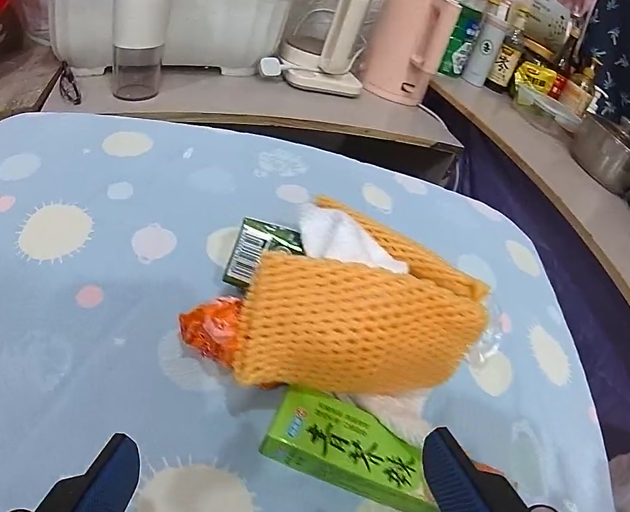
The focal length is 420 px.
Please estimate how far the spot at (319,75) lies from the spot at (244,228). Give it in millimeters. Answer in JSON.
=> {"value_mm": 531}
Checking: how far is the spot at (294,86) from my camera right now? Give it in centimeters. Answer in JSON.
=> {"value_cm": 67.9}
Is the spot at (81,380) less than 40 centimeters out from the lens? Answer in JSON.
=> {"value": true}
